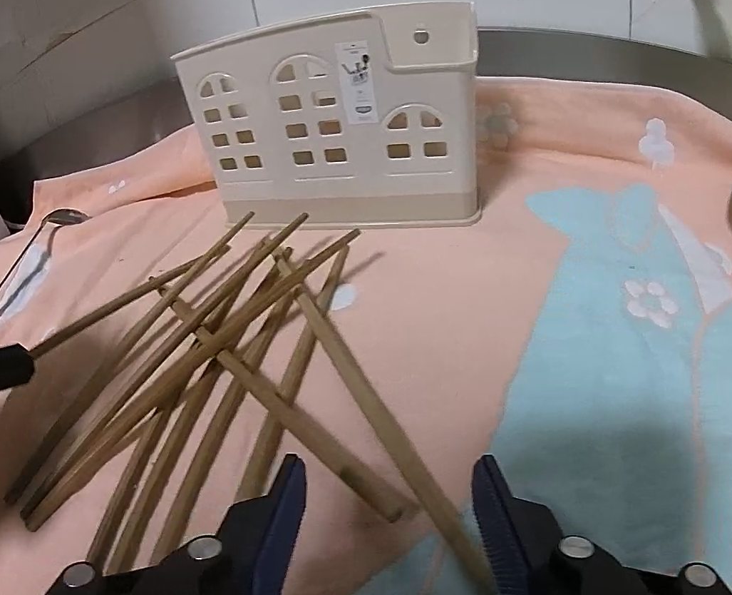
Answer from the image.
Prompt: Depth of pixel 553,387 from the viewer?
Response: approximately 17.3 centimeters

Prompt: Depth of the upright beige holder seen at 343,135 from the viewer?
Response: approximately 25.6 centimeters

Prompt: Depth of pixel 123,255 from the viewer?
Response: approximately 33.1 centimeters

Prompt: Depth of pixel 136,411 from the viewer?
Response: approximately 19.0 centimeters

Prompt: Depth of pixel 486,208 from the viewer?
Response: approximately 29.4 centimeters

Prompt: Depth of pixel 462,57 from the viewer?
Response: approximately 25.1 centimeters

